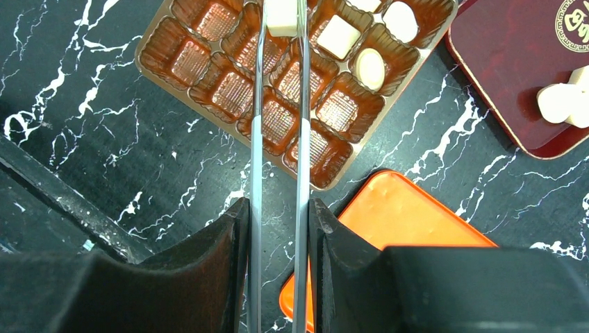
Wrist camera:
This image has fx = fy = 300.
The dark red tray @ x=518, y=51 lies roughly 28 centimetres from the fingertips.
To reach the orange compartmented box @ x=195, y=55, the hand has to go left.
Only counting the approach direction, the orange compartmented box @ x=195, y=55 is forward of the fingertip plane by 17 centimetres.
